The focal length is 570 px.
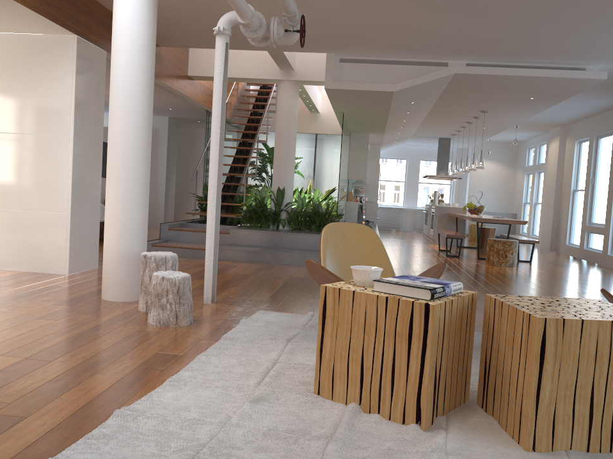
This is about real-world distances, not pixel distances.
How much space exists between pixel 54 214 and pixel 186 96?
369 centimetres

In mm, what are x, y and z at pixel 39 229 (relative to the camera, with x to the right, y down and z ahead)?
(-2568, -3, 5505)

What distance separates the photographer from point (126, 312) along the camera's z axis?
405 centimetres

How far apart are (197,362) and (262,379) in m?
0.44

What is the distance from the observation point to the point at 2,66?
5456 mm

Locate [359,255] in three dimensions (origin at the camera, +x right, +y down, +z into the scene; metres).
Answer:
(0.37, 0.18, 3.93)

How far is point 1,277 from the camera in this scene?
5136 millimetres

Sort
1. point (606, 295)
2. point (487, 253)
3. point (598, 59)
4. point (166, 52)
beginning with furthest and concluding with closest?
point (487, 253), point (166, 52), point (598, 59), point (606, 295)

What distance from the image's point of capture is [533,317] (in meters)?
2.13

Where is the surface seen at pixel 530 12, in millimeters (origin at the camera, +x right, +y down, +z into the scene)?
(2049, -1990, 5165)

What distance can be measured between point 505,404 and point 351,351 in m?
0.66

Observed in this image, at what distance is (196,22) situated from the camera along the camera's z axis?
6.17 m

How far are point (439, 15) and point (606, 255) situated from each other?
6.21m

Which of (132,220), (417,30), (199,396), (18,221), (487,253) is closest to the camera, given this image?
(199,396)

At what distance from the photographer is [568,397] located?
2128 millimetres

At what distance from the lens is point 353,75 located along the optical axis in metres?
7.26

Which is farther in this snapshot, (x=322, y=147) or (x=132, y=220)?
(x=322, y=147)

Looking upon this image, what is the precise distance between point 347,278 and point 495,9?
3.06 metres

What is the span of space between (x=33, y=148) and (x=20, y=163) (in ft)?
0.63

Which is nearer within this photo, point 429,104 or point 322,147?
point 429,104

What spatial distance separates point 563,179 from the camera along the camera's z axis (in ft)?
39.6

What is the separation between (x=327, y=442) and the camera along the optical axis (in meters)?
2.09

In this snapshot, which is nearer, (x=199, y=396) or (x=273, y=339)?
(x=199, y=396)
